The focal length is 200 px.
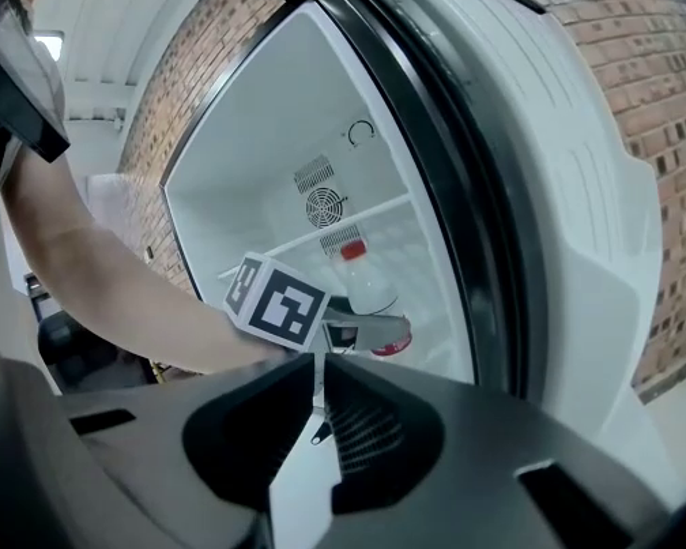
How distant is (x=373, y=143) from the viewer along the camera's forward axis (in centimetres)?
29.9

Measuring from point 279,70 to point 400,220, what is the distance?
0.276 m

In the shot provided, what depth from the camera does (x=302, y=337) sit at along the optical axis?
178 millimetres

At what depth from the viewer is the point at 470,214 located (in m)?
0.088

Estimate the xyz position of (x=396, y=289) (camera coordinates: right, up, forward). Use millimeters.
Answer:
(98, -28, 375)

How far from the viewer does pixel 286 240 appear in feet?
1.463

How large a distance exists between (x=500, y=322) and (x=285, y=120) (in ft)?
1.127

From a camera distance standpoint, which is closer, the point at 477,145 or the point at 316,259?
the point at 477,145

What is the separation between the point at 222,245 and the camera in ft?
1.184

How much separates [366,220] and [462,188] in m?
0.282

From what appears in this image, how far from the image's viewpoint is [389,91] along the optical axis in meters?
0.082

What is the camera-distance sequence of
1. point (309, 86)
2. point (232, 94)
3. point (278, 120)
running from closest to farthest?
point (232, 94)
point (309, 86)
point (278, 120)

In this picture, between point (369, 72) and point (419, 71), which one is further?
point (369, 72)

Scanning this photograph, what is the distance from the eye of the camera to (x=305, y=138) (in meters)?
0.317

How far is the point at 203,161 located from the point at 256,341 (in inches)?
11.85

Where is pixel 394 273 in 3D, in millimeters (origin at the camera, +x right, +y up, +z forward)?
(92, 2, 369)

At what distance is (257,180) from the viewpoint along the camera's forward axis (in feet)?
1.327
